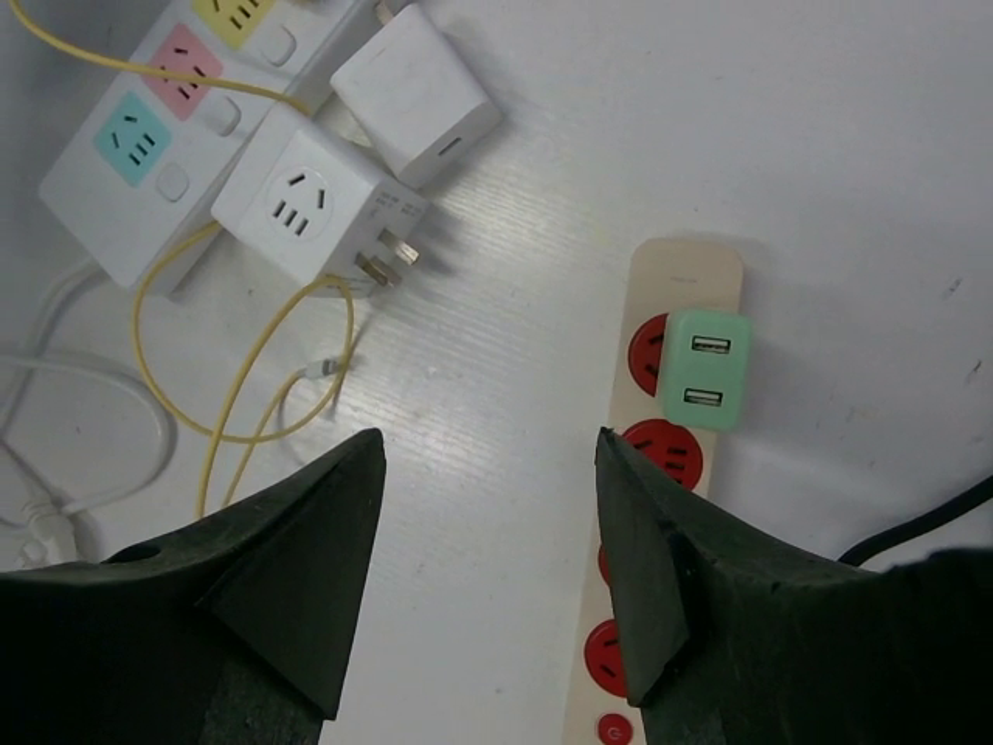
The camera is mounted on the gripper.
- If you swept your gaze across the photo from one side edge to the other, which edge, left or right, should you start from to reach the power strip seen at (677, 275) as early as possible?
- right
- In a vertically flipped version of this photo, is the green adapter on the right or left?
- right
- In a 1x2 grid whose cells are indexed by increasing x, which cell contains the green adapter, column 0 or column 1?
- column 1
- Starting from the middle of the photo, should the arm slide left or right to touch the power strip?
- right
